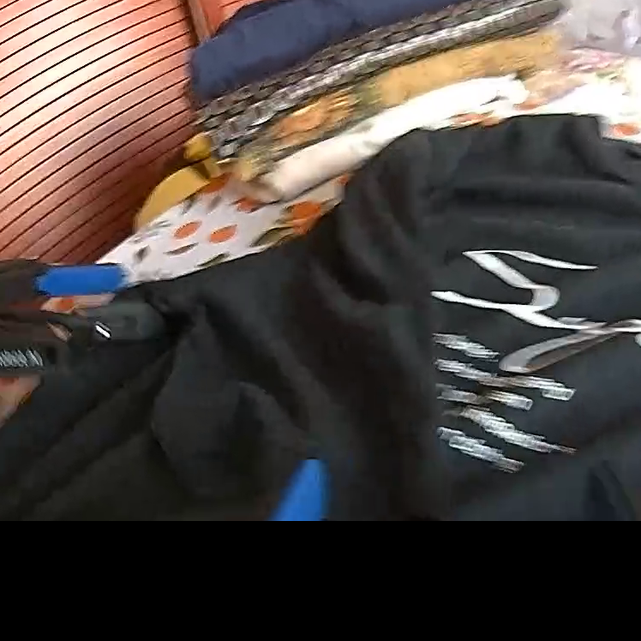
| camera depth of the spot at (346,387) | 8.1 inches |
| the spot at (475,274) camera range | 9.8 inches |
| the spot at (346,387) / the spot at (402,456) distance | 1.5 inches |
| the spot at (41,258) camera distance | 30.3 inches |
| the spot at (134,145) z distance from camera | 32.6 inches |
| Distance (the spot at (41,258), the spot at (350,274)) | 27.1 inches |
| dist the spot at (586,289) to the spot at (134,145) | 30.5 inches |
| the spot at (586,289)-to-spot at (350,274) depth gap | 1.6 inches |
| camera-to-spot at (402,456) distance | 6.9 inches |
